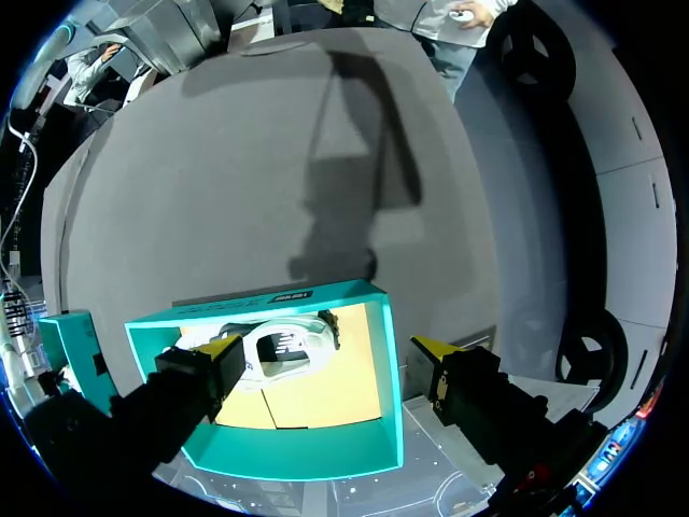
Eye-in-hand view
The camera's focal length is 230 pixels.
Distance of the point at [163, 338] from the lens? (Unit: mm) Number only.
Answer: 300
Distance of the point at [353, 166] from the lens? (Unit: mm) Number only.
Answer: 367
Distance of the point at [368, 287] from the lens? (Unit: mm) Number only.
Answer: 286
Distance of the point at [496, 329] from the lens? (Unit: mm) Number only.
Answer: 381
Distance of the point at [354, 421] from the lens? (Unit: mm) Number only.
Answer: 361
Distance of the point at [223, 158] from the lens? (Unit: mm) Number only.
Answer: 358
